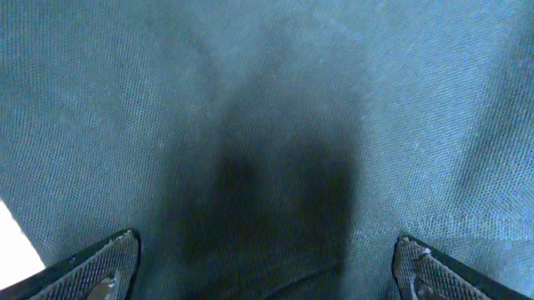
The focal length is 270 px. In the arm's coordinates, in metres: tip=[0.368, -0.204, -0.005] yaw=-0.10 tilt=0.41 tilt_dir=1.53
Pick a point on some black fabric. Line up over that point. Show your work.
Black fabric: pixel (277, 132)
Going straight down, the gripper lands at: (265, 244)
Error right in the image: about 0.004 m
Error up in the image: about 0.040 m
Image right, in the arm's axes = (cos(yaw), sin(yaw)) = (cos(-0.10), sin(-0.10)) = (0.995, -0.100)
Image up, in the arm's axes = (-sin(yaw), cos(yaw)) = (0.100, 0.995)
Move = error right * image right + error up * image up = 0.004 * (0.995, -0.100) + 0.040 * (0.100, 0.995) = (0.008, 0.039) m
Goal = tip + move = (0.368, -0.204) + (0.008, 0.039) = (0.376, -0.165) m
Length of the move = sqrt(0.008^2 + 0.039^2) = 0.040 m
Lined up before moving (within 0.02 m)? 0.040 >= 0.02, so no
